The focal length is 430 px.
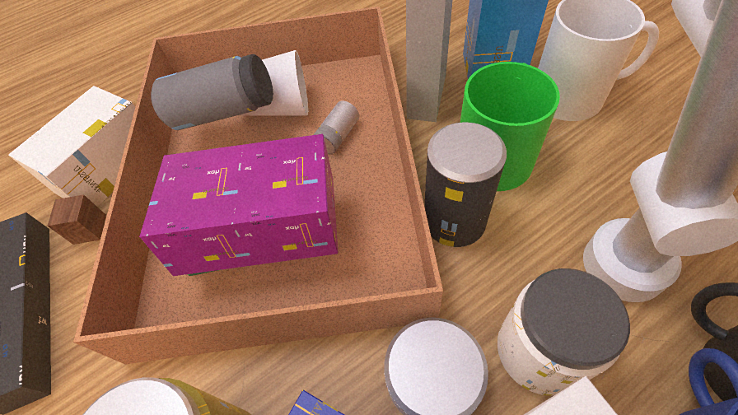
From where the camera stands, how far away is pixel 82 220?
1.516ft

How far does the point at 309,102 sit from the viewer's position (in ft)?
1.898

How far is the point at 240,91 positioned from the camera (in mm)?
454

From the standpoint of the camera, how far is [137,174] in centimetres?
47.0

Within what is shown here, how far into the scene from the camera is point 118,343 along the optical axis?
0.359 m

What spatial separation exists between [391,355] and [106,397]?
0.204 metres

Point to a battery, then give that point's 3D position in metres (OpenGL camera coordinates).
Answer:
(338, 125), at (-0.037, 0.097, -0.510)

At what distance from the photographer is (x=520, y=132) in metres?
0.401

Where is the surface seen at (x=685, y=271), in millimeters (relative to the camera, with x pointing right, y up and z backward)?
(306, -62, -414)

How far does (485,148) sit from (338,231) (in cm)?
18.4

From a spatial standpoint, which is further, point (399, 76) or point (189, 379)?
point (399, 76)

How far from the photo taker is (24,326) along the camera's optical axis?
1.307ft

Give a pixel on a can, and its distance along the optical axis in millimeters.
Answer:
(435, 369), 350 millimeters

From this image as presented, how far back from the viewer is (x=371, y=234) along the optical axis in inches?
18.12

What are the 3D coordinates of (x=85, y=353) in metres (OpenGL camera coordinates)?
(-0.275, -0.142, -0.416)

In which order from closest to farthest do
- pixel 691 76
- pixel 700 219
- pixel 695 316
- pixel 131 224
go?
1. pixel 700 219
2. pixel 695 316
3. pixel 131 224
4. pixel 691 76

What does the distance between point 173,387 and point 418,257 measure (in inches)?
10.10

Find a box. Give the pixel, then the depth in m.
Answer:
(242, 206), 0.360 m

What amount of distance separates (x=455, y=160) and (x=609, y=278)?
18.1cm

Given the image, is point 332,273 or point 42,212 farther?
point 42,212
